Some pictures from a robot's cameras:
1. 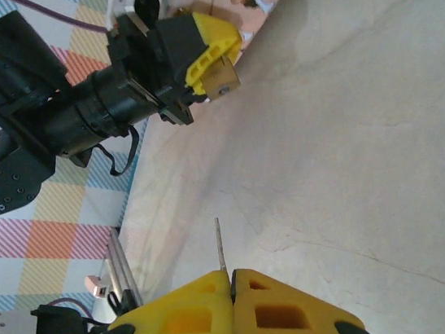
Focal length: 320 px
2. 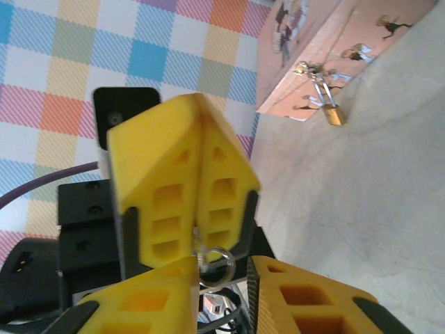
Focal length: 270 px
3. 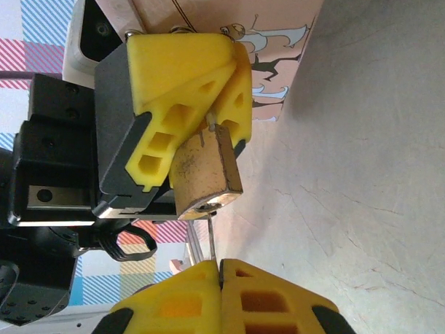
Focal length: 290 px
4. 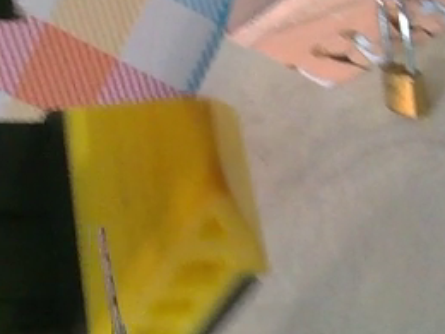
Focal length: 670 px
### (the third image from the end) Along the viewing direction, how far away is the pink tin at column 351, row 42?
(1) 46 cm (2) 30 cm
2

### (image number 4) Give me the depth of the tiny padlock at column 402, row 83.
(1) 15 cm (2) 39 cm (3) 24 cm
2

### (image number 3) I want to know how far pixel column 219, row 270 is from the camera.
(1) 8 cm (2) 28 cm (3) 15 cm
1

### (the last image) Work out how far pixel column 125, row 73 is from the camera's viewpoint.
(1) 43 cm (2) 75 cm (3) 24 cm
2

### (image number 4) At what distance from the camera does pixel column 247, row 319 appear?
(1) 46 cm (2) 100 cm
1

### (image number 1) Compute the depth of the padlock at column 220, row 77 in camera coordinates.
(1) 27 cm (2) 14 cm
1

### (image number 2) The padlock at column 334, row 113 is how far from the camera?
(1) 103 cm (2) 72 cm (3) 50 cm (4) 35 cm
4

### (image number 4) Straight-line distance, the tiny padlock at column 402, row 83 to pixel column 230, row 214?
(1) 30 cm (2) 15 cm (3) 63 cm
1

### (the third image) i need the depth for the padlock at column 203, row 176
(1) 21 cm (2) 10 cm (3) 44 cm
2

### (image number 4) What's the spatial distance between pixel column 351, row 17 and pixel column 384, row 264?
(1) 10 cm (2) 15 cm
2

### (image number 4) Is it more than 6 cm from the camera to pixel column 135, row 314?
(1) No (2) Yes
2

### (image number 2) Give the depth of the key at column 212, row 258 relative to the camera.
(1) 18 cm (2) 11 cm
2

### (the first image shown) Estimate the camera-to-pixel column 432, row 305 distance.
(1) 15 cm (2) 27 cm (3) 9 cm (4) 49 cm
1

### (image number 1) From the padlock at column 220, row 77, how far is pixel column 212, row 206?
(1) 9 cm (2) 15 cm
2

